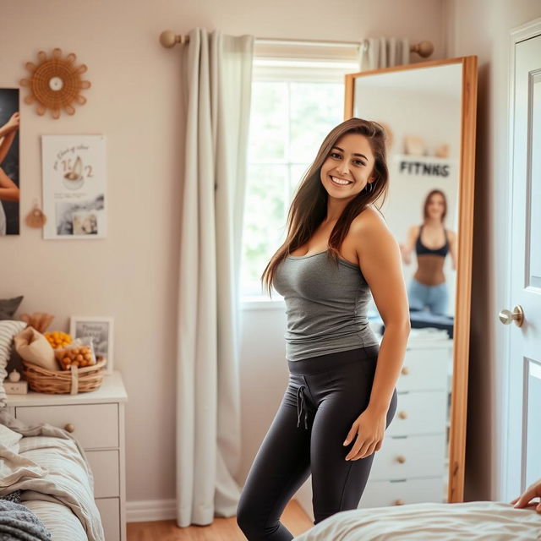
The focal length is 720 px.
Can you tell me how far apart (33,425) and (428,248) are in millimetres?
1720

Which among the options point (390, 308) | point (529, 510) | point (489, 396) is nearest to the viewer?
point (529, 510)

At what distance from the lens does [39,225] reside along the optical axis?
3.05 m

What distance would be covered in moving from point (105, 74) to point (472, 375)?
2.02m

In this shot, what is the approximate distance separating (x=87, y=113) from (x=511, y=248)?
182cm

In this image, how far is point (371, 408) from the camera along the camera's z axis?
182 cm

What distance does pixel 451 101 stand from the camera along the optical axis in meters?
2.96

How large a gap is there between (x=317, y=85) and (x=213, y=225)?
87 cm

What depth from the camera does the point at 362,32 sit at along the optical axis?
3248mm

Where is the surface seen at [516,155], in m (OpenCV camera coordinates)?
(0.88, -0.41, 2.58)

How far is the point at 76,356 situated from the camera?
276 centimetres

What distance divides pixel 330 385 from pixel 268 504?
1.23ft

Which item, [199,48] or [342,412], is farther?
[199,48]

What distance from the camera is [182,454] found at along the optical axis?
312 cm

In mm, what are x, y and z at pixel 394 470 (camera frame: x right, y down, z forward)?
(533, 860, 3094)

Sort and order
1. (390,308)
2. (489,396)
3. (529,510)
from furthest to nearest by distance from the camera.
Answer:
(489,396) > (390,308) > (529,510)

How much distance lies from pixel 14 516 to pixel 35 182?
5.82 feet

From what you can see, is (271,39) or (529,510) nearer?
(529,510)

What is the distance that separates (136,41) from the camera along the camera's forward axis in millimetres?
3080

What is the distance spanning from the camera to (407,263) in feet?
10.1

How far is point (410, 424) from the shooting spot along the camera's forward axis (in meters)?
3.07

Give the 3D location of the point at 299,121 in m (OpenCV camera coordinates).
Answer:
(0.14, -0.71, 3.40)

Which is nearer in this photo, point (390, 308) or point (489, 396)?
point (390, 308)
